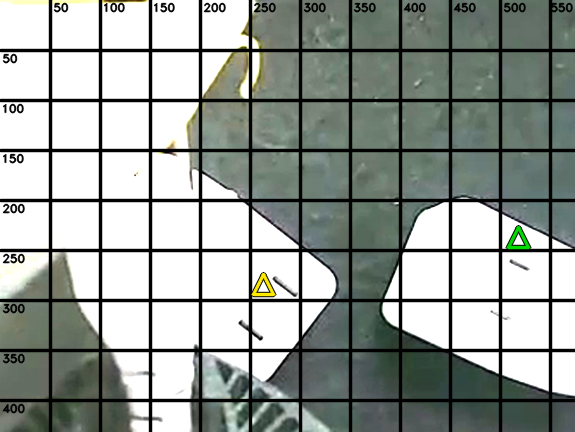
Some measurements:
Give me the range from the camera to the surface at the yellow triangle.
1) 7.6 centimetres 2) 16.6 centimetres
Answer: 2)
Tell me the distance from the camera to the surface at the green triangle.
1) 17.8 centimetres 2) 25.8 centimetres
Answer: 1)
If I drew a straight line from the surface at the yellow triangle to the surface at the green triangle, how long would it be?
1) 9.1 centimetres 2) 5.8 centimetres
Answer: 2)
